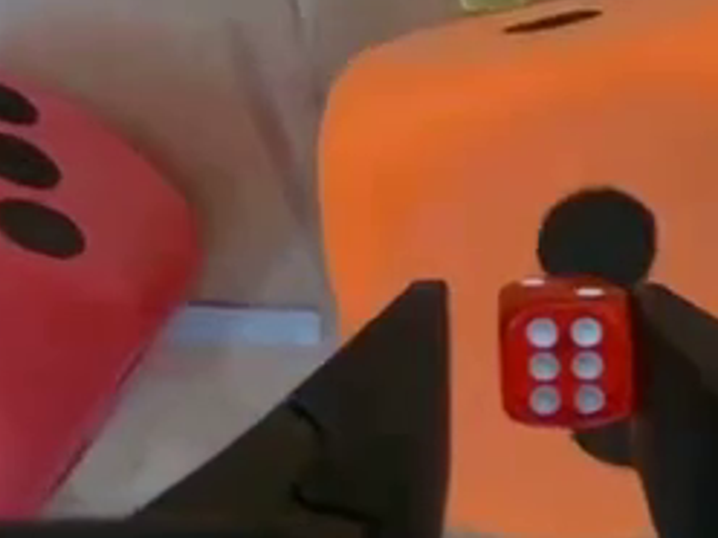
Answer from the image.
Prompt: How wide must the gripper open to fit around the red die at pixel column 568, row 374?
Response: 1.3 cm

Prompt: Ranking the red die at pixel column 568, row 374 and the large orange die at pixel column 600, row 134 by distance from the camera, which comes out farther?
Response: the large orange die

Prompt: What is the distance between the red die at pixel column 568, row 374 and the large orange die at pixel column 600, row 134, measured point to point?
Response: 4.8 cm

